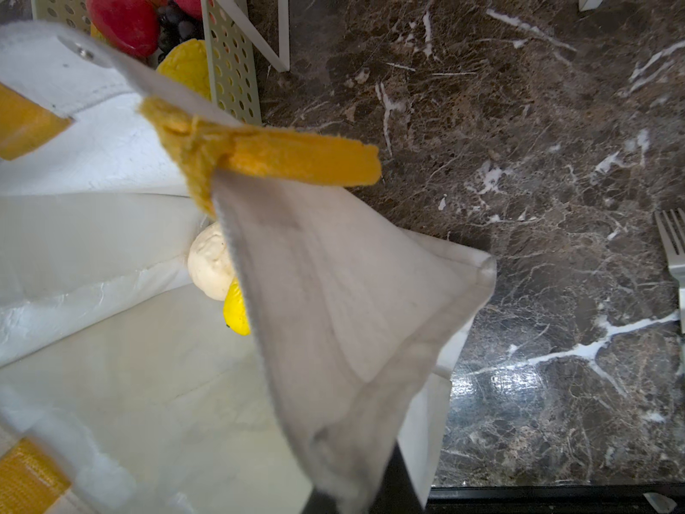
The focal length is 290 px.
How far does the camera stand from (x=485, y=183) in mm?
257

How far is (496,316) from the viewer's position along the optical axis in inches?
10.12

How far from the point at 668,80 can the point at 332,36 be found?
0.982ft

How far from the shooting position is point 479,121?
25.8cm

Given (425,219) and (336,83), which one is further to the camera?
(336,83)

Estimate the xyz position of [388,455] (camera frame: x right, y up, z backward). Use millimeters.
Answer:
(12, -45, -69)

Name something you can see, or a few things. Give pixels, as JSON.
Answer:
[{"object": "grocery bag", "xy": [331, 312]}]

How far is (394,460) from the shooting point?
6.8 centimetres

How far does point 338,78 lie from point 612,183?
0.884 feet

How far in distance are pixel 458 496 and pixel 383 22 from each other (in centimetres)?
44.5

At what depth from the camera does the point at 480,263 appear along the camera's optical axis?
25.3 centimetres

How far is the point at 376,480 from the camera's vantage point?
64mm

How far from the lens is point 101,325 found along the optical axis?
0.245m

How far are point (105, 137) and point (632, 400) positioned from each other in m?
0.399

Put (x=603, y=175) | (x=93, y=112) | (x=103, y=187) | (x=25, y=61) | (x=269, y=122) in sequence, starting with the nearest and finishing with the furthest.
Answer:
1. (x=25, y=61)
2. (x=93, y=112)
3. (x=103, y=187)
4. (x=603, y=175)
5. (x=269, y=122)

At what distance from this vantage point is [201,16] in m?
0.317

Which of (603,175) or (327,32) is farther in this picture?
(327,32)

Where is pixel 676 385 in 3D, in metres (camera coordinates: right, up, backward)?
(0.271, -0.097, -0.213)
